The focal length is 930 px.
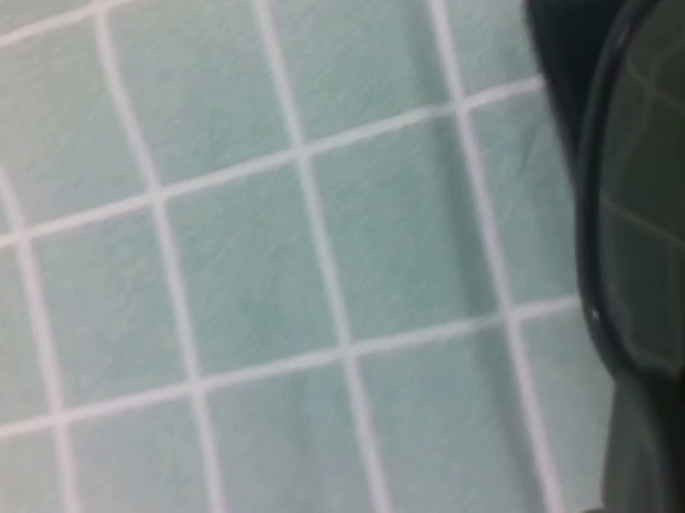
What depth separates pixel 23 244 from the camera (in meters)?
0.262

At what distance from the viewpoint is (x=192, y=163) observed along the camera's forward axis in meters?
0.247

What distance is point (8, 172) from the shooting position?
26.4cm

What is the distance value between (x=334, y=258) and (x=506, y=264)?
0.142ft

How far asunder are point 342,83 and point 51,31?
86 millimetres

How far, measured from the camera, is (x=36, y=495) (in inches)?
10.08

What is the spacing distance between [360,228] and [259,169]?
3.1cm

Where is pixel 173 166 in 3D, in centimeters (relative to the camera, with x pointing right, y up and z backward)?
(-4.5, 2.4, -24.9)

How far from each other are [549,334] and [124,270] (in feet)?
0.372

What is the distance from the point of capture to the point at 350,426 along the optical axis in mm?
231

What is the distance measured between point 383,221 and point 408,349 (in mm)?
33

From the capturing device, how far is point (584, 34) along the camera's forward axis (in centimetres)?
21.2

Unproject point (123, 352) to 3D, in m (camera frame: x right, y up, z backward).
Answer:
(-0.059, -0.026, -0.249)

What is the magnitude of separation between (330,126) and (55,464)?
0.388 feet

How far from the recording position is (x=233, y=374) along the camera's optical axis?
0.787 feet

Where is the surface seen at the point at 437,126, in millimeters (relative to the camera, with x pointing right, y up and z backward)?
(24, 32, -231)

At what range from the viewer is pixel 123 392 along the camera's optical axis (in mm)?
248

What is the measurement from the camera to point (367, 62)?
0.237 m
